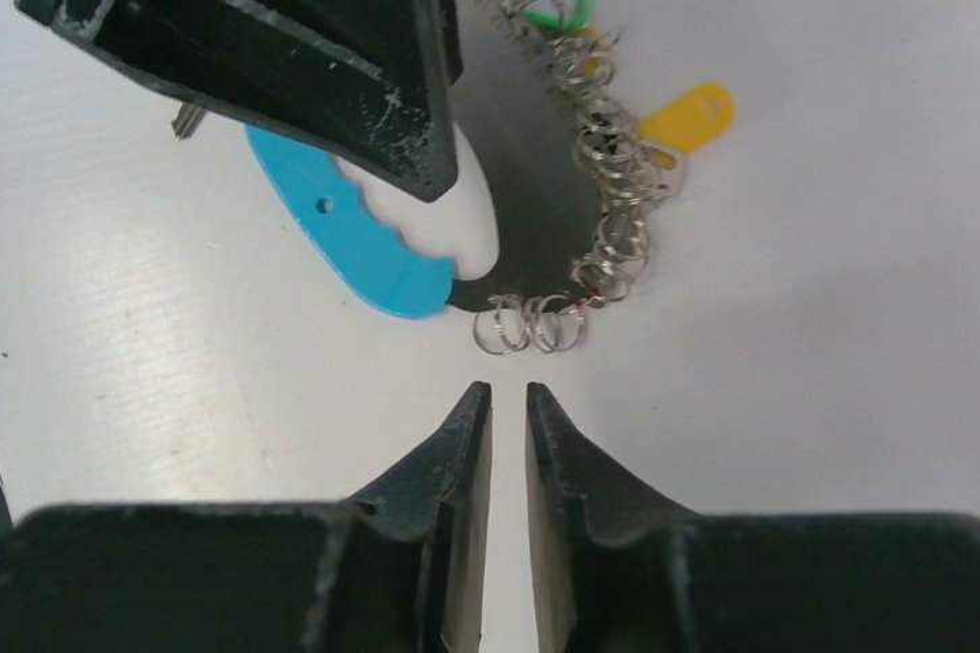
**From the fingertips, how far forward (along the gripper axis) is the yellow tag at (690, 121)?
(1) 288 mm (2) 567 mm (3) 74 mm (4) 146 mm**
(4) 146 mm

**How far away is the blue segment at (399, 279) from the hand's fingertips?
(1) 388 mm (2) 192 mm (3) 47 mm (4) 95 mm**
(4) 95 mm

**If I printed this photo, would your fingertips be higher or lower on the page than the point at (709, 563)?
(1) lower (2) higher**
(2) higher

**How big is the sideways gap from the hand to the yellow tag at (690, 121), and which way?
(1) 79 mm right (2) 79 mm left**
(1) 79 mm right

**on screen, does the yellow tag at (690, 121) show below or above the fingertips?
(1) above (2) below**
(1) above

